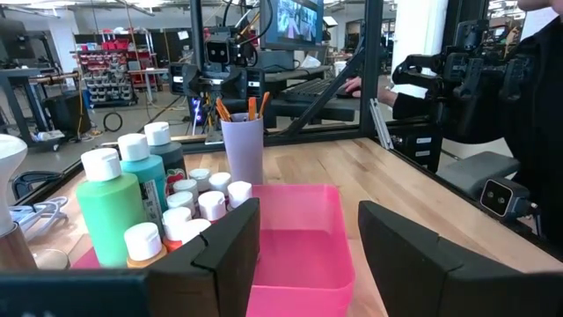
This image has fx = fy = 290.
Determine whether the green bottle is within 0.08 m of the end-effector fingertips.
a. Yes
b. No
b.
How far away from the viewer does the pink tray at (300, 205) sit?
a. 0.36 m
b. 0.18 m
a.
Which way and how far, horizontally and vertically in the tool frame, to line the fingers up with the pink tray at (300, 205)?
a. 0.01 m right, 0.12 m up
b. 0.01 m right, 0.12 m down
b.
